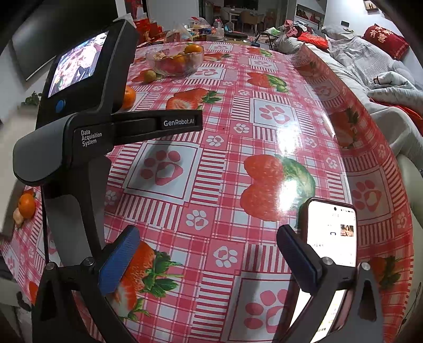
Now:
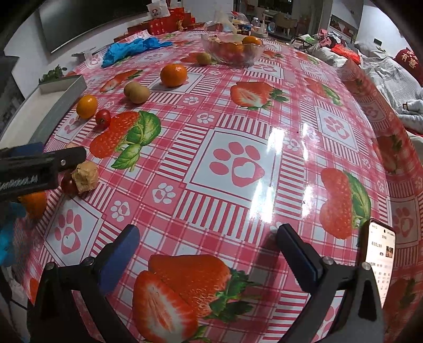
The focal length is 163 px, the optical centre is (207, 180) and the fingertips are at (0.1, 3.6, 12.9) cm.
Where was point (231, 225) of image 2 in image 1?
[153, 216]
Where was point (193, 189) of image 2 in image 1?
[128, 192]
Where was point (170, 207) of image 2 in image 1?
[113, 207]
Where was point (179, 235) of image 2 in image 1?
[119, 227]
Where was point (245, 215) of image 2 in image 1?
[163, 207]
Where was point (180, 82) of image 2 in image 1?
[126, 104]
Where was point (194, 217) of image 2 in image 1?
[128, 213]
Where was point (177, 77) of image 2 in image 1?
[124, 100]
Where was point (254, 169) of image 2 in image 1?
[174, 169]
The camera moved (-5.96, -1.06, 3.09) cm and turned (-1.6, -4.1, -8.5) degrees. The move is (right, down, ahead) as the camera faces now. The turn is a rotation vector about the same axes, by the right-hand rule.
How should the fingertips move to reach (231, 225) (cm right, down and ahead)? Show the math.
Match in image 1: (153, 216)
Lens distortion: small
With the camera's turn undone = (153, 216) rotated by (1.6, 4.1, 8.5) degrees = (162, 203)
Parallax in x = 162 − 231 = -69 px
Pixels from centre = 162 − 207 = -45 px
Depth = (focal length × move right − pixels from centre × move ahead) / parallax = (163 × (-5.96) − (-45) × 3.09) / (-69) = (-971.48 − (-139.05)) / (-69) = -832.43 / (-69) = 12.1 cm
Right of the camera ≈ 1.8 cm
Down from the camera ≈ 3.5 cm
From the fingertips = (right, down, depth) − fingertips = (1.8, 3.5, 12.1) − (0.1, 3.6, 12.9) = (1.7, -0.1, -0.8) cm
Would the fingertips close on that exact spot? yes
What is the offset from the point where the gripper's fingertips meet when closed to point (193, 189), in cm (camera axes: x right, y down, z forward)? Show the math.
Match in image 1: (128, 192)
Lens distortion: too large to triangulate
Depth by eye ≈ 12.8 cm
Right of the camera = (x − centre x) × depth / focal length = (193 − 207) × 12.8 / 163 = -1.1 cm
Down from the camera = (y − centre y) × depth / focal length = (189 − 180) × 12.8 / 163 = 0.7 cm
From the fingertips = (right, down, depth) − fingertips = (-1.1, 0.7, 12.8) − (0.1, 3.6, 12.9) = (-1.2, -2.9, -0.1) cm
Would the fingertips close on that exact spot? no
